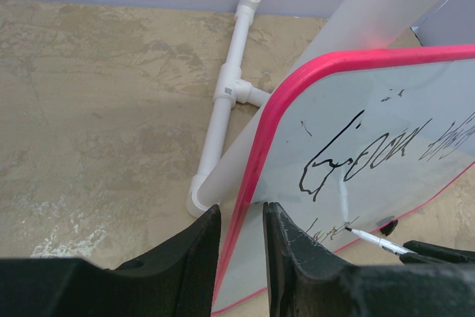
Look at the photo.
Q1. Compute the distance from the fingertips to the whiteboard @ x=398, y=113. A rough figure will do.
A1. About 9 cm.

